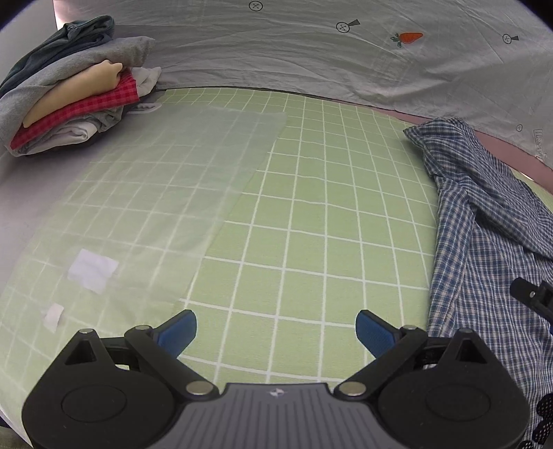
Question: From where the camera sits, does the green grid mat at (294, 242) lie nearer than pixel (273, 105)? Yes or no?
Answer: yes

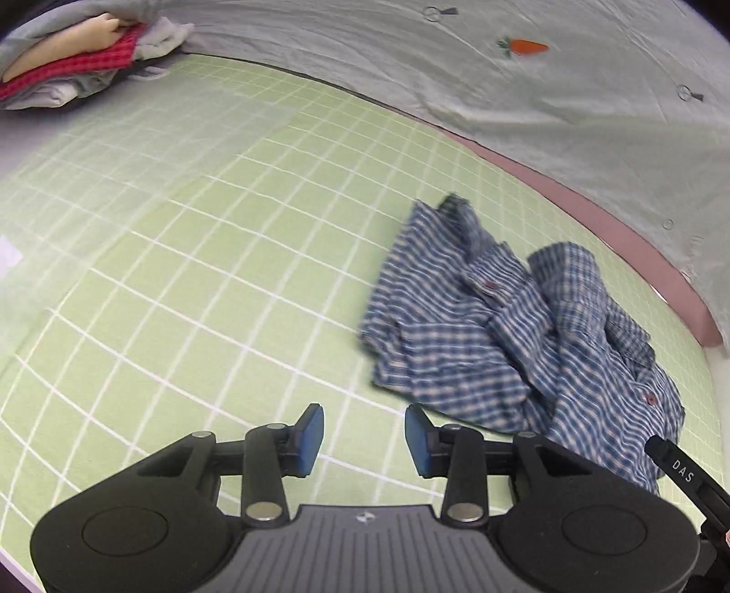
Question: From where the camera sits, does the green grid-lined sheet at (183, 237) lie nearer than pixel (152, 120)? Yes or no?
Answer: yes

